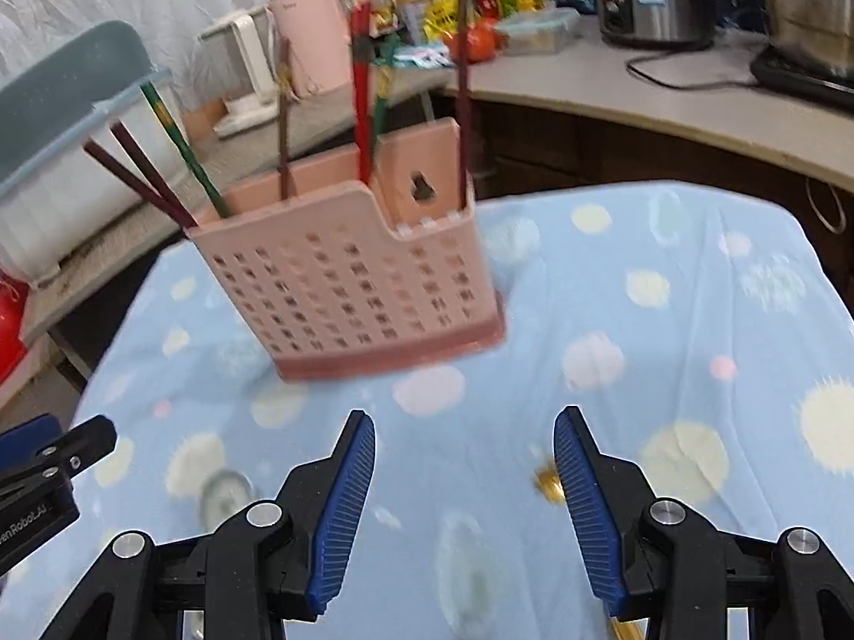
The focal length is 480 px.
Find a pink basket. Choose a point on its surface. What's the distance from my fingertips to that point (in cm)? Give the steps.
Where the fingertips would meet: pixel (468, 437), depth ≈ 12.9 cm
Pink basket: pixel (347, 276), depth ≈ 28.9 cm
Ahead = object depth - fingertip depth = 28.9 - 12.9 = 16.0 cm
Right of the fingertips ≈ -7.3 cm
Down from the fingertips ≈ -5.5 cm
Distance = √(ahead² + right² + down²) = √(16.0² + (-7.3)² + (-5.5)²) = 18.4 cm
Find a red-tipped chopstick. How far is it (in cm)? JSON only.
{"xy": [361, 16], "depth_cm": 23.6}
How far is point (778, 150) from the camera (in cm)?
42.4
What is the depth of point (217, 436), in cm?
32.7
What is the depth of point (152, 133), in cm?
56.3
